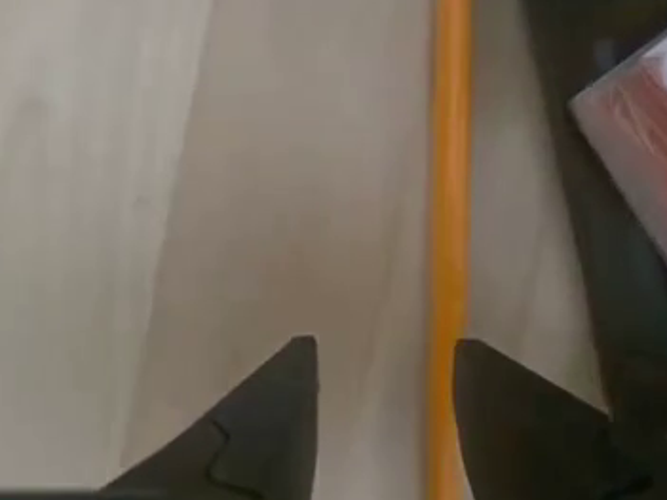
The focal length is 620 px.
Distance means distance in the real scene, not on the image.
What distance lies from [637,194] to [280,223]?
7.5 cm

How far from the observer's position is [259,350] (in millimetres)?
130

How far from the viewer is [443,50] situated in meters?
0.129

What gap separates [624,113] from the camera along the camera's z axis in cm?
12.4

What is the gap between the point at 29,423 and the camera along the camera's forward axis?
12.6cm

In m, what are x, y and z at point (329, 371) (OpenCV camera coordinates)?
(-0.001, 0.026, 0.131)

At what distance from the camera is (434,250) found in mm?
132

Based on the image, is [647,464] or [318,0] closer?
[647,464]

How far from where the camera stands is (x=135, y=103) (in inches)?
4.92

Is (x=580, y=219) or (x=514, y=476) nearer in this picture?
(x=514, y=476)

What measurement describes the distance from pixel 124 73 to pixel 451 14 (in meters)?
0.067

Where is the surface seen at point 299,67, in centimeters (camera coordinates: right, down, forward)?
(-0.7, -3.7, 12.8)

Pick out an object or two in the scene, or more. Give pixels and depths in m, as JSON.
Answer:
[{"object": "orange pencil", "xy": [449, 221], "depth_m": 0.131}]

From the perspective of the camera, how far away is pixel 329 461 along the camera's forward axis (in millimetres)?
132

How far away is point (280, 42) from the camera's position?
0.127 metres

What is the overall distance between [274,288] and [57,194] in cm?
4.8

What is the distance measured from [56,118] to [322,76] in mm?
54

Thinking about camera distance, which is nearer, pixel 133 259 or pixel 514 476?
pixel 514 476
